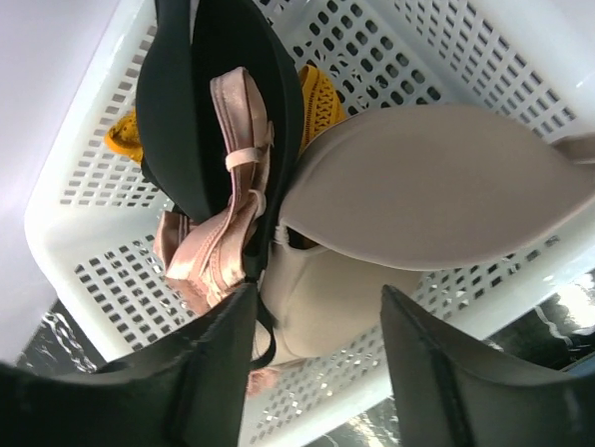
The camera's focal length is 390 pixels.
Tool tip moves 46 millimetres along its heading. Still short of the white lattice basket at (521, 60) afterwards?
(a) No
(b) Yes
(b)
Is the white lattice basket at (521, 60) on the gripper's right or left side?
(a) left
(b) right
(b)
